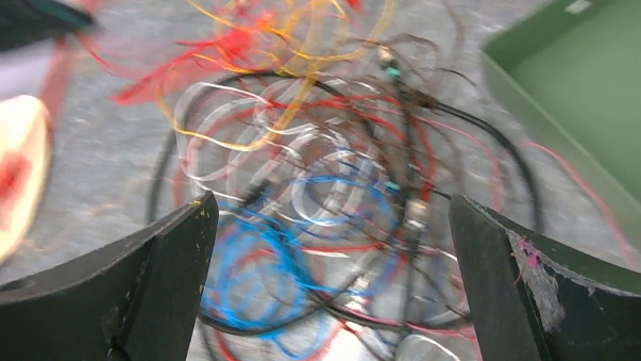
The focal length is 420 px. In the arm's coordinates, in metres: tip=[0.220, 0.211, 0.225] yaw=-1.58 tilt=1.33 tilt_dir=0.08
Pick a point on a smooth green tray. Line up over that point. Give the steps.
Smooth green tray: pixel (587, 69)
Where the gripper would land: (428, 282)
Error right in the image ≈ 0.151 m
Error up in the image ≈ 0.162 m
Image right, in the arm's axes = (cos(yaw), sin(yaw)) = (cos(-1.58), sin(-1.58)) = (-0.009, -1.000)
Image up, in the arm's axes = (-sin(yaw), cos(yaw)) = (1.000, -0.009)
Move = error right * image right + error up * image up = 0.151 * (-0.009, -1.000) + 0.162 * (1.000, -0.009) = (0.161, -0.152) m
Goal = tip + move = (0.220, 0.211) + (0.161, -0.152) = (0.381, 0.059) m
Length of the move = sqrt(0.161^2 + (-0.152)^2) = 0.221 m
Already lined up (within 0.02 m)? 0.221 >= 0.02, so no
